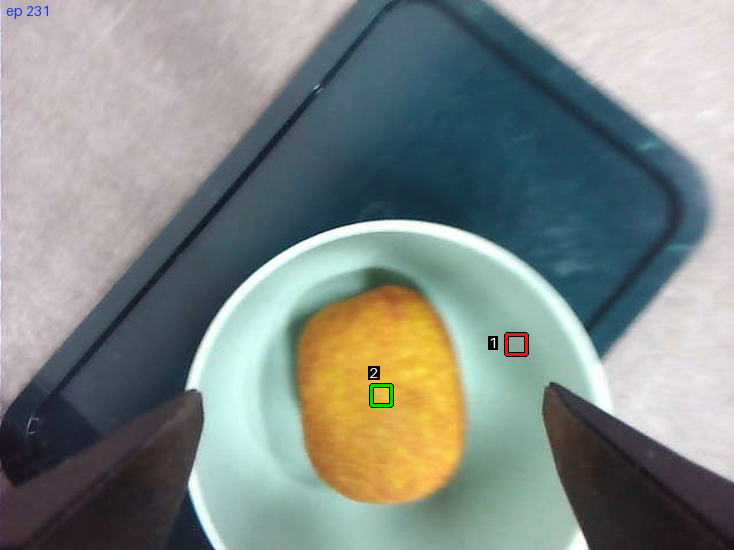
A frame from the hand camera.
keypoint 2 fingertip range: 38 mm.
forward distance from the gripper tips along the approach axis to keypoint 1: 49 mm.
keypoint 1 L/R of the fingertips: Right.
